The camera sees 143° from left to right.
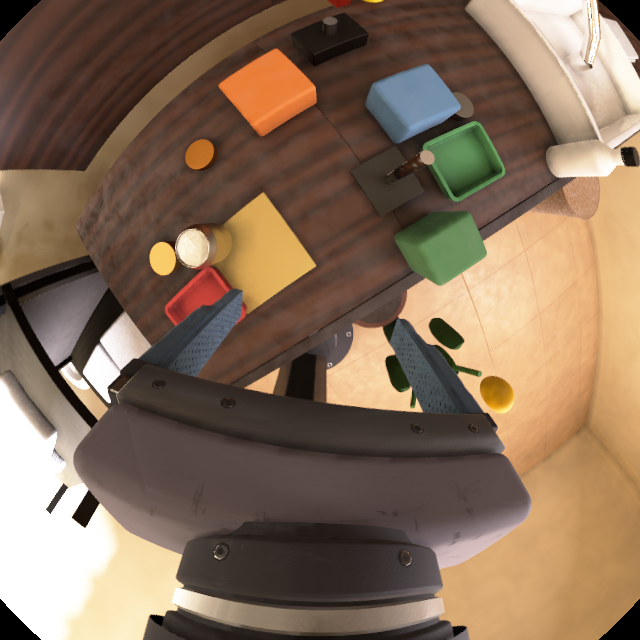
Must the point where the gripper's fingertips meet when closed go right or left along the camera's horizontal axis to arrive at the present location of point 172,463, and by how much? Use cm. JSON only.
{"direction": "left", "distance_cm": 3.2}

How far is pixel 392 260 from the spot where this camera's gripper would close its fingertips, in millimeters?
253

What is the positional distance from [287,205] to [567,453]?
399.4 centimetres

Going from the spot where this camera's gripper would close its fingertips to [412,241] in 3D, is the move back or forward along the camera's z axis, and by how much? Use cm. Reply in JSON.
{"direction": "forward", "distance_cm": 9.5}

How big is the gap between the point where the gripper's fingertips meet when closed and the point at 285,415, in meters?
0.142

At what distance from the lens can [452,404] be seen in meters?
0.107

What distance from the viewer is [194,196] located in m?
0.368

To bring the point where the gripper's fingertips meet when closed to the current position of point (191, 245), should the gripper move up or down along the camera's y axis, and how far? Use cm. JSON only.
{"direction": "up", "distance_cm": 10.0}

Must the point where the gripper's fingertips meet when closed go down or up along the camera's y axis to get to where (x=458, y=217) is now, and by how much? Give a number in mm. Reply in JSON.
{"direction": "up", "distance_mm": 126}

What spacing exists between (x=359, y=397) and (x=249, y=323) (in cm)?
127.5

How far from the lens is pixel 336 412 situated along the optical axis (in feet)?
0.245

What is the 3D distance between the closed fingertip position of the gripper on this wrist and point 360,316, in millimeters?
243

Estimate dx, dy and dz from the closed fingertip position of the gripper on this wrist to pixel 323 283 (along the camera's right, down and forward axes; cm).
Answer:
(0.7, -5.9, 21.7)

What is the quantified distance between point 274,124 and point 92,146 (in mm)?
585

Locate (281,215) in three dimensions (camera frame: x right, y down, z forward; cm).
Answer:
(-6.2, -16.7, 38.4)

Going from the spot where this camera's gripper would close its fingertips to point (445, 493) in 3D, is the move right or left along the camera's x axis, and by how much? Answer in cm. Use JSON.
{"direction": "right", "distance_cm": 3.2}

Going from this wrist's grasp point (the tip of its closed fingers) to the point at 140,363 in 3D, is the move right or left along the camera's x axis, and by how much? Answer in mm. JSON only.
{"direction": "left", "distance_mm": 73}

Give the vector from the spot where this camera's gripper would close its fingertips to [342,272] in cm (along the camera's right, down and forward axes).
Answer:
(3.8, -7.6, 20.9)

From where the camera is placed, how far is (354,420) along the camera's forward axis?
0.238 ft

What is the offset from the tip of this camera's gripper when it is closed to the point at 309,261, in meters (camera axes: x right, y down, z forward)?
(-0.016, -0.092, 0.197)
